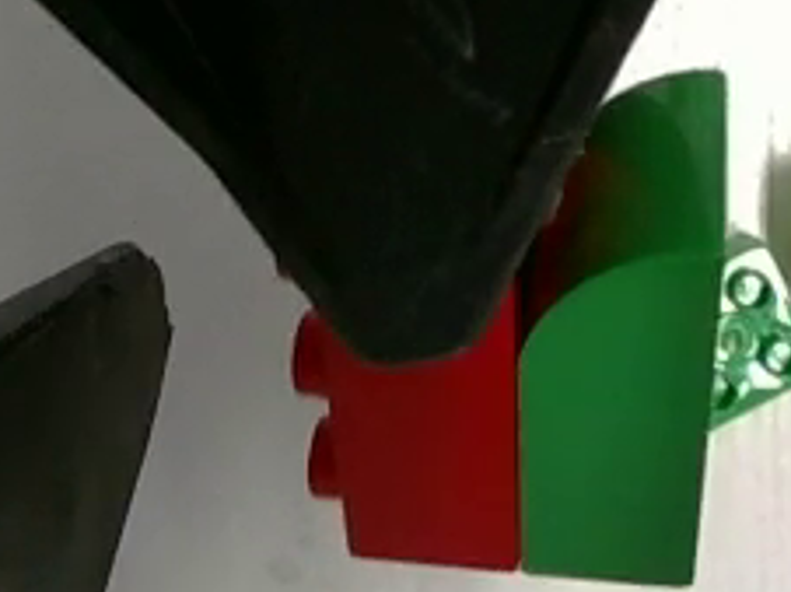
If a sheet slid horizontally across the camera's lens and covered the long green lego at column 621, row 352 before the green brick at column 768, row 352, which side did it come in from, left or right? -> left
First claim: the green brick at column 768, row 352 is closer to the camera than the long green lego at column 621, row 352. Second claim: the long green lego at column 621, row 352 is closer to the camera than the green brick at column 768, row 352. Which should be accepted, the first claim or the second claim? -> the second claim
Which is nearer the right edge of the frame, the long green lego at column 621, row 352 or the green brick at column 768, row 352? -> the green brick
